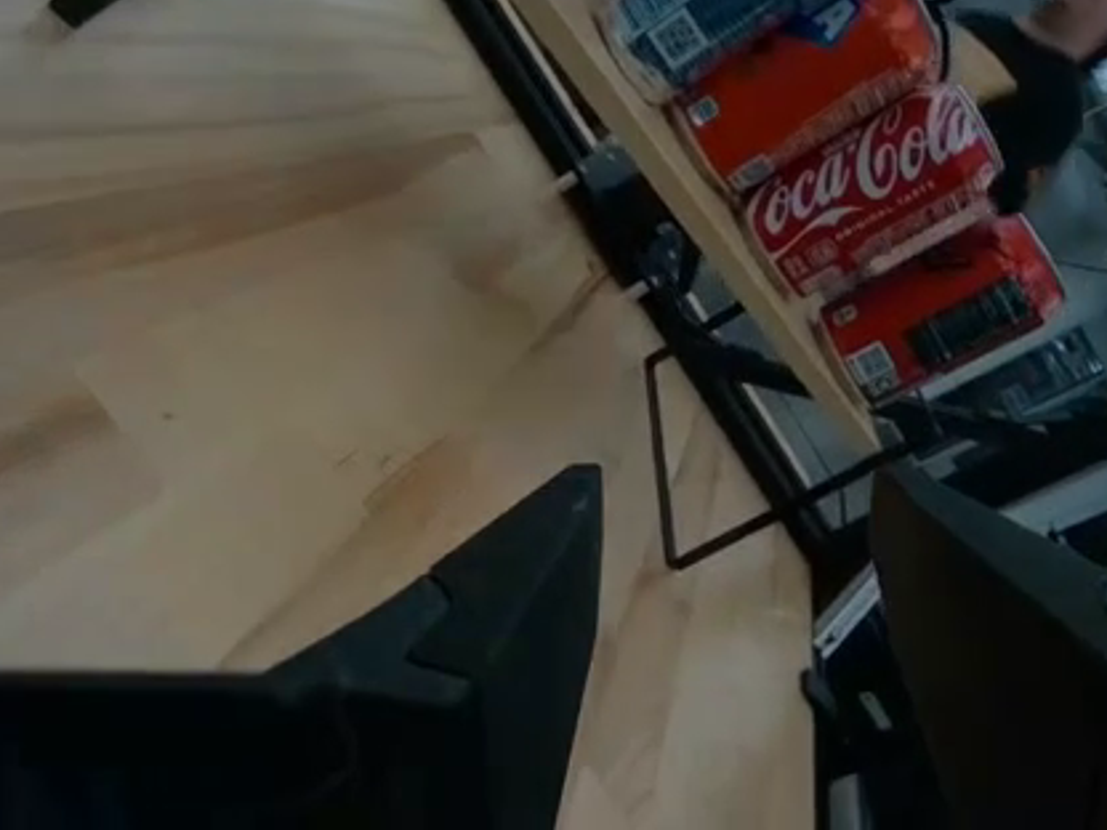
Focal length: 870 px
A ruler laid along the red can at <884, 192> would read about 5 inches.
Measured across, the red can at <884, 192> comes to 3 inches.
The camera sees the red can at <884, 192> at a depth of 16 inches.
